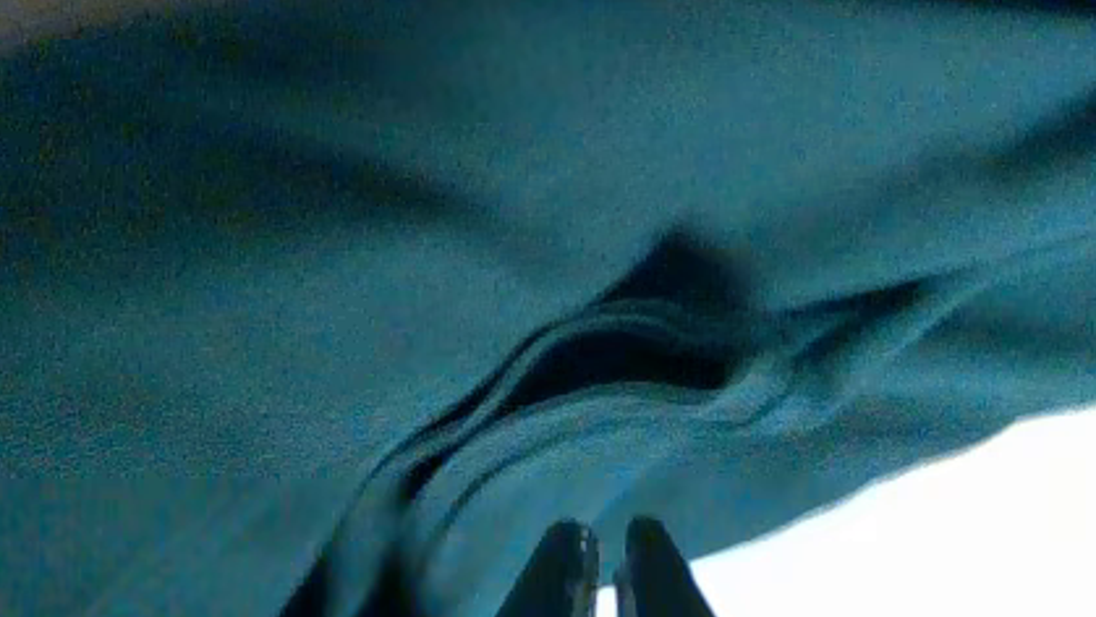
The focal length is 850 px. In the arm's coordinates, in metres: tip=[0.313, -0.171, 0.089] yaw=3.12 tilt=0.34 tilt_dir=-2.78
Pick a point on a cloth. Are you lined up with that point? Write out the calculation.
Cloth: at (626, 218)
Going straight down, the gripper lands at: (451, 290)
Error right in the picture ~ 0.040 m
Error up in the picture ~ 0.011 m
Picture right, in the arm's axes = (cos(yaw), sin(yaw)) = (cos(3.12), sin(3.12)) = (-1.000, 0.022)
Picture up, in the arm's axes = (-sin(yaw), cos(yaw)) = (-0.022, -1.000)
Move = error right * picture right + error up * picture up = 0.040 * (-1.000, 0.022) + 0.011 * (-0.022, -1.000) = (-0.040, -0.010) m
Target = tip + move = (0.313, -0.171) + (-0.040, -0.010) = (0.273, -0.181) m
Distance to move = sqrt((-0.040)**2 + (-0.010)**2) = 0.041 m
Lined up (within 0.02 m)? 0.041 >= 0.02, so no
